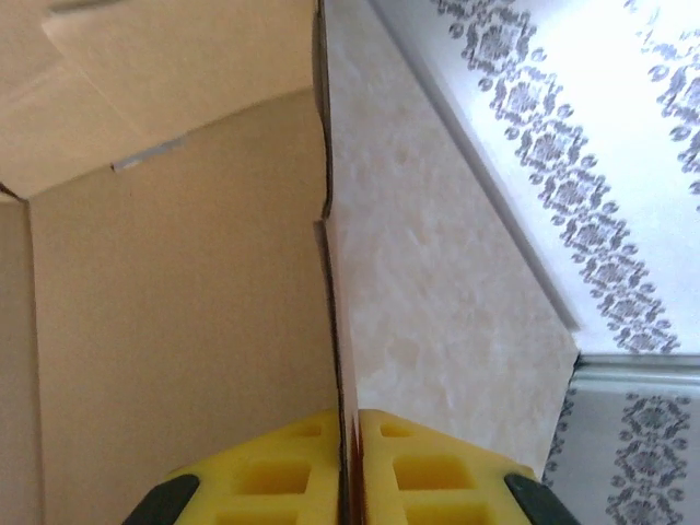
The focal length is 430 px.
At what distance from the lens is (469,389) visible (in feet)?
1.353

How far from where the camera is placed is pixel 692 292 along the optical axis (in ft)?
1.537

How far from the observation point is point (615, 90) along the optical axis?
0.376 metres

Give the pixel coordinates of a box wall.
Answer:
(164, 317)

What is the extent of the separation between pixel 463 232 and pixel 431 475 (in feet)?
1.281

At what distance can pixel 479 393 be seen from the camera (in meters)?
0.422

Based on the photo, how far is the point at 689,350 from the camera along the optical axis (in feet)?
1.710

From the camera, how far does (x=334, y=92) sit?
353 millimetres

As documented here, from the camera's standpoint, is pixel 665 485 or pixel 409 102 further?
pixel 665 485

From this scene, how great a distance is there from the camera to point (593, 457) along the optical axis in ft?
1.749

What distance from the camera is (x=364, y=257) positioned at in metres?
0.350

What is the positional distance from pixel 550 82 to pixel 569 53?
29 mm

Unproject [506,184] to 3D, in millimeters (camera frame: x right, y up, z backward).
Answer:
(180, 95, -494)

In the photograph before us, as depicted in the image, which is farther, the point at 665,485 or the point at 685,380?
the point at 685,380

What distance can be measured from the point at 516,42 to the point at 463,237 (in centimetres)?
18.7

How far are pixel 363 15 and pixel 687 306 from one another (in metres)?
0.470

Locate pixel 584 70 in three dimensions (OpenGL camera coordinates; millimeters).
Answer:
(208, 175, -378)
